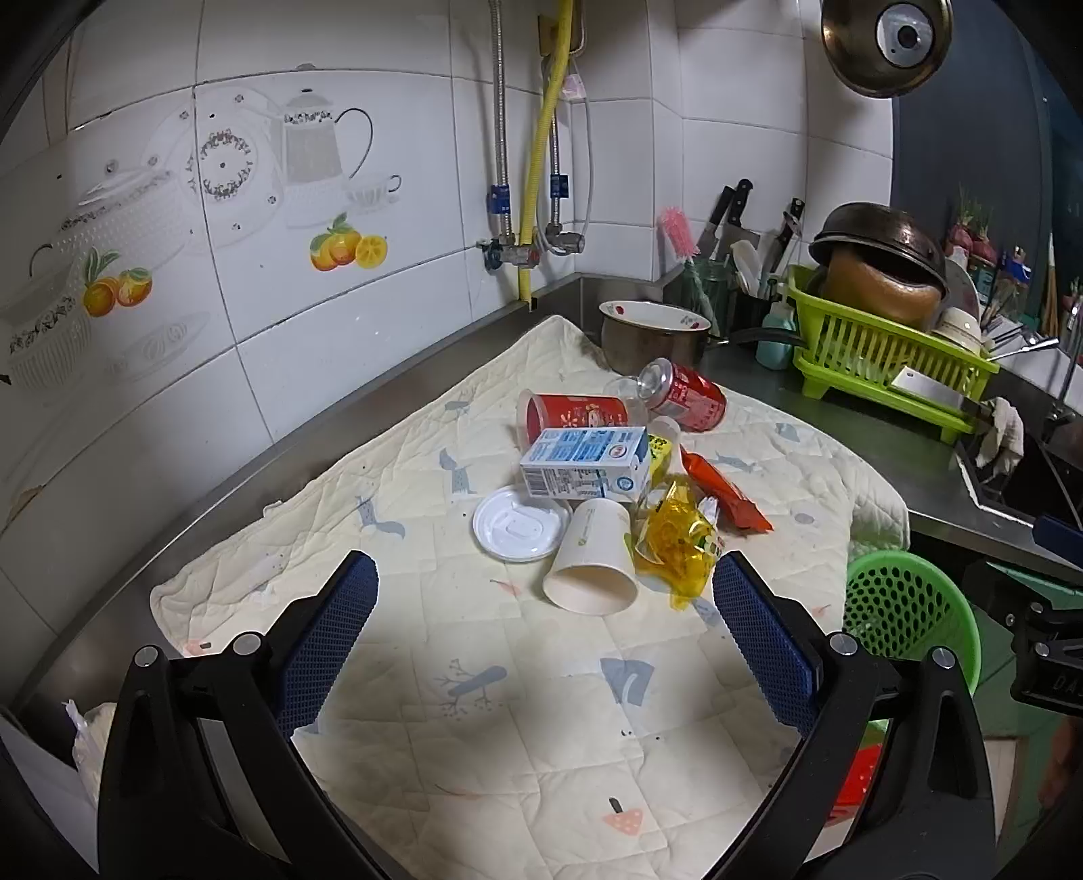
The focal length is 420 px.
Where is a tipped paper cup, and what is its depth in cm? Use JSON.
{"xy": [593, 559], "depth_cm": 29.8}
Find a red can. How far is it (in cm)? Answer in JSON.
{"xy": [684, 397], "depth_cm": 47.2}
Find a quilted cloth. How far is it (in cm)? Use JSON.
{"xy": [474, 677], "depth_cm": 27.9}
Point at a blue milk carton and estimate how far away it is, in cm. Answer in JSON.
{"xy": [586, 462], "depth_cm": 35.6}
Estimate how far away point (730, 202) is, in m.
0.740
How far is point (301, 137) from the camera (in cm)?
26.3
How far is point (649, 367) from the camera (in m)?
0.495
